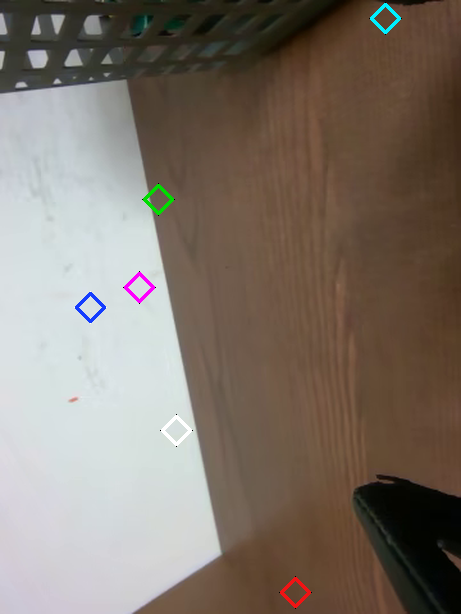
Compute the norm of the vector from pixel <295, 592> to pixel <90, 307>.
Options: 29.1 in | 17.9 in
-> 17.9 in
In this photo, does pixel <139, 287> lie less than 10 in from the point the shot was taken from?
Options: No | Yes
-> No
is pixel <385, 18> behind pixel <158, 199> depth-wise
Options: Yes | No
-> No
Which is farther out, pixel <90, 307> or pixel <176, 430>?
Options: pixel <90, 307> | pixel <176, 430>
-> pixel <176, 430>
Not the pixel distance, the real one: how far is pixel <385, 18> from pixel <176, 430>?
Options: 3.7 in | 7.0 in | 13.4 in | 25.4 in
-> 25.4 in
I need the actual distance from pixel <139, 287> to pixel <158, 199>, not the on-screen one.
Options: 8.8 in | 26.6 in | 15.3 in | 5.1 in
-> 5.1 in
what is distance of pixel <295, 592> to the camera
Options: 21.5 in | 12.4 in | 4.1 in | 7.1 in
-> 21.5 in
